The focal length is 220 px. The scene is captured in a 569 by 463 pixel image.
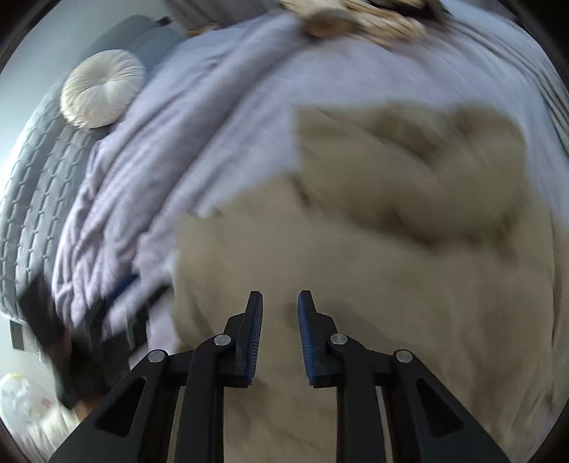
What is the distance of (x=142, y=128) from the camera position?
1.481ft

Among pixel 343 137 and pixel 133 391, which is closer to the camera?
pixel 133 391

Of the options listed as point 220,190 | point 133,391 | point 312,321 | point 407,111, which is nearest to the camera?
point 133,391

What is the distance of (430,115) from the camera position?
154 mm

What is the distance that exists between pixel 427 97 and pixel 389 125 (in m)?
0.162

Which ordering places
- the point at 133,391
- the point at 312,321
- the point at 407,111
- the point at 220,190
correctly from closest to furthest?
the point at 133,391 < the point at 312,321 < the point at 407,111 < the point at 220,190

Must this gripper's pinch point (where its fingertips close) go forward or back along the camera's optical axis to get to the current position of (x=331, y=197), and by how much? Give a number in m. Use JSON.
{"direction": "forward", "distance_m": 0.055}

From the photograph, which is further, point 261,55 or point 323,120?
point 261,55

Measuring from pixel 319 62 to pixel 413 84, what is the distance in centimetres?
20.7

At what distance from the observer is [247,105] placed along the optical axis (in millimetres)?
362

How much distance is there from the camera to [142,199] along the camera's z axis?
0.361 m

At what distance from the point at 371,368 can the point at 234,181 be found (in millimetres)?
314

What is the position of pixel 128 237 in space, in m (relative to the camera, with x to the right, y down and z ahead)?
(-0.305, -0.012, 0.370)

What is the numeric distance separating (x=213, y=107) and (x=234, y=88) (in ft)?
0.196

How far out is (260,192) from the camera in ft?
0.742

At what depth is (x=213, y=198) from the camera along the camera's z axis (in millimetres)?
334

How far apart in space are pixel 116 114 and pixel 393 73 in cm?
89.1

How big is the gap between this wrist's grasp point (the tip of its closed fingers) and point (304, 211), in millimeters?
95

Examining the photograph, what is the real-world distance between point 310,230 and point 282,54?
457 mm

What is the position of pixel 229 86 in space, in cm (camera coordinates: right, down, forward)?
(-9.4, -30.5, 34.1)

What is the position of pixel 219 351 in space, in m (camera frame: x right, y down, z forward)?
(-0.021, 0.039, 0.070)

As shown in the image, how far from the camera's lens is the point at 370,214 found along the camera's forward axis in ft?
0.549

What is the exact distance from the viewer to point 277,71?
0.367 meters

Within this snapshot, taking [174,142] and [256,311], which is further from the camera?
[174,142]

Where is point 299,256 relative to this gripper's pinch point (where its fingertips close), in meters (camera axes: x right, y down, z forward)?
(0.016, -0.026, 0.044)

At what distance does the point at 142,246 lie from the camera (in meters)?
0.362

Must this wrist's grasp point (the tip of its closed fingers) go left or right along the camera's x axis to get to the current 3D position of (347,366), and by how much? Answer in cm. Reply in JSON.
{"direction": "right", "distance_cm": 2.2}
